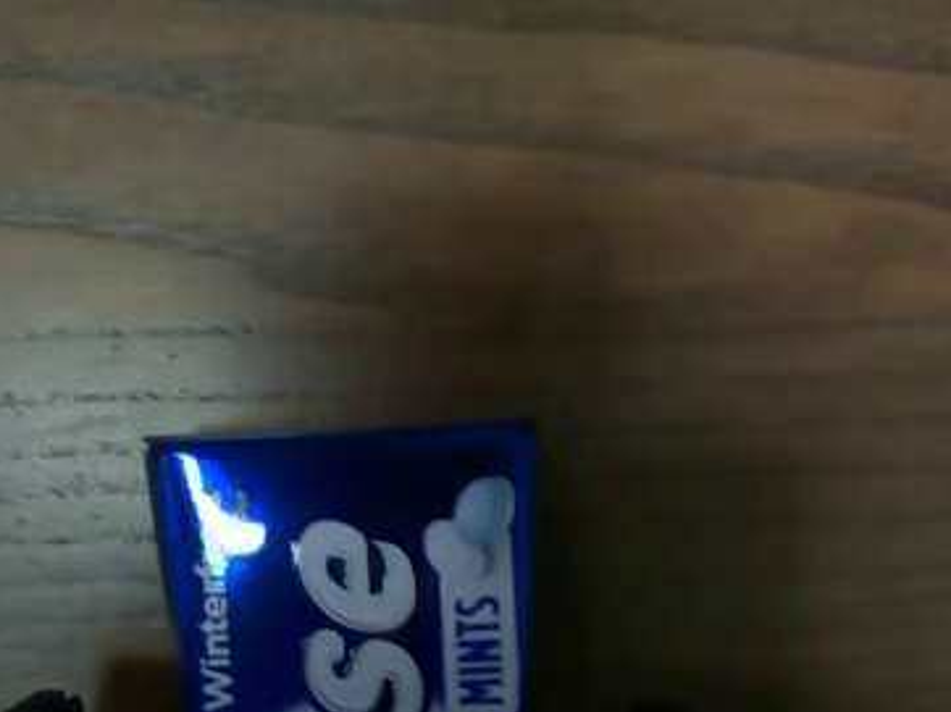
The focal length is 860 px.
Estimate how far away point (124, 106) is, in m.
0.102
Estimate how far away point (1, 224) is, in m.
0.102
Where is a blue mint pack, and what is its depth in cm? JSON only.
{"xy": [348, 616], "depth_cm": 8.0}
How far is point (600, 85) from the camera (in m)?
0.102
